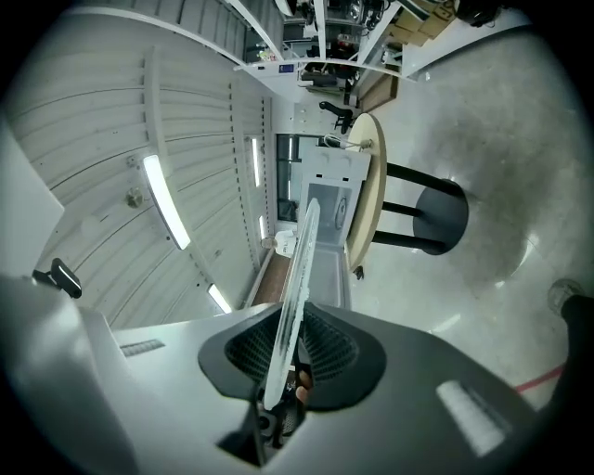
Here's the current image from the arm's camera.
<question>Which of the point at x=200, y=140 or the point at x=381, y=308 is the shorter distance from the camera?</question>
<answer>point at x=381, y=308</answer>
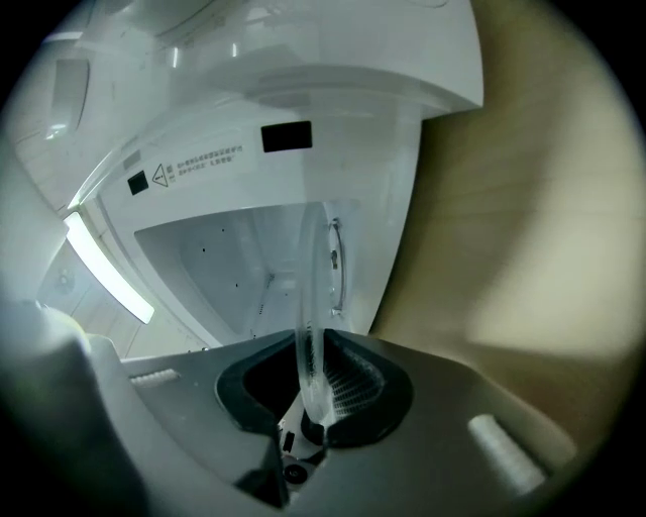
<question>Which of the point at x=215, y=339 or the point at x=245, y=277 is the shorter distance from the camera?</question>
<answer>point at x=215, y=339</answer>
